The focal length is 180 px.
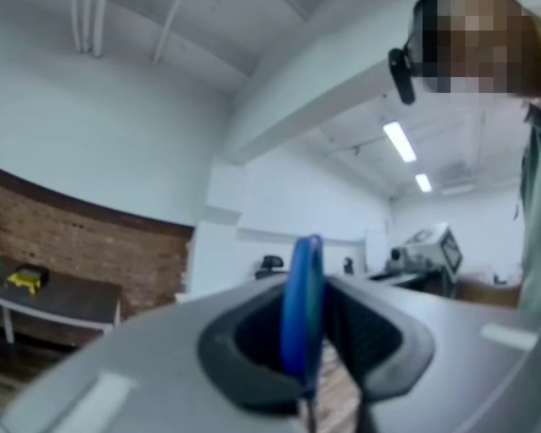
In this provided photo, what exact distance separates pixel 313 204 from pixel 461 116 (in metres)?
2.76

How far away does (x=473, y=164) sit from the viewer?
2.52m

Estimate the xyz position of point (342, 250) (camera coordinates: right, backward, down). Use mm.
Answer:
(1315, -3267, 660)

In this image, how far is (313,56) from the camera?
92.4 cm

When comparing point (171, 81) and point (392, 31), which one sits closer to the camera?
point (392, 31)

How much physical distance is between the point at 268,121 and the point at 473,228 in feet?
17.78

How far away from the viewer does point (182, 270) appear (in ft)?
5.94

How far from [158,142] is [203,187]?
613 mm

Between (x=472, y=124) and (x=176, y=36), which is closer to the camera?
(x=176, y=36)

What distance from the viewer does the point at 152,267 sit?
64.72 inches

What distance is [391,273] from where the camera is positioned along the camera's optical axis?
23.9 cm

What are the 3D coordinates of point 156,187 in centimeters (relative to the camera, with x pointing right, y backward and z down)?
(-103.4, -158.8, -22.7)

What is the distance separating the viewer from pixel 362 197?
153.81 inches

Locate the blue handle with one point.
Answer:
[304, 308]

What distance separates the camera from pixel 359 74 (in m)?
0.64

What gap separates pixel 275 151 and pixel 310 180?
2.568 feet

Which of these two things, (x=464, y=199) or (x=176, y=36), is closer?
(x=176, y=36)

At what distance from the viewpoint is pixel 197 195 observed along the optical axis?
71.48 inches
